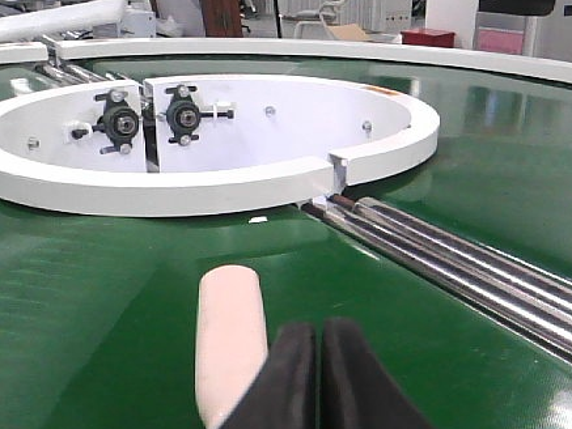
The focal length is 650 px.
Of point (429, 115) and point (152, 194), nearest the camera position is point (152, 194).
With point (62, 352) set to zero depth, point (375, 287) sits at 8.3 centimetres.
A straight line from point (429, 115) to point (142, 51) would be 96.7 centimetres long.
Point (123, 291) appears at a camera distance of 52.0 centimetres.
